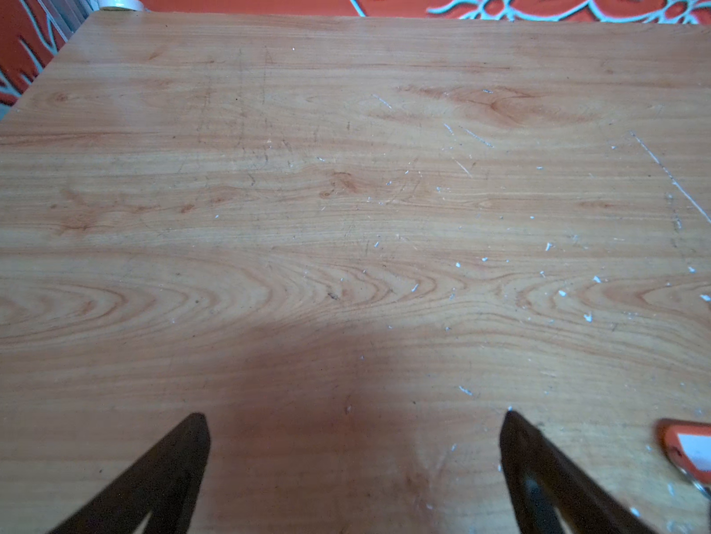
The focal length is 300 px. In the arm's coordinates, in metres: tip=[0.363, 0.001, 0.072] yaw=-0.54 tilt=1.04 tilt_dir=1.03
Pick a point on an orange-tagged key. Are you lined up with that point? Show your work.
Orange-tagged key: pixel (690, 447)
Where the gripper would land if lowered vertically: (349, 440)
Error right in the image ≈ 0.163 m
Error up in the image ≈ -0.003 m
Image right, in the arm's axes = (cos(yaw), sin(yaw)) = (cos(-0.54), sin(-0.54)) = (0.858, -0.514)
Image up, in the arm's axes = (-sin(yaw), cos(yaw)) = (0.514, 0.858)
Move = error right × image right + error up × image up = 0.163 × (0.858, -0.514) + (-0.003) × (0.514, 0.858) = (0.138, -0.086) m
New position = tip + move = (0.363, 0.001) + (0.138, -0.086) = (0.501, -0.085) m
Distance to move = √(0.138² + (-0.086)²) = 0.163 m
Lined up (within 0.02 m)? 0.163 ≥ 0.02, so no
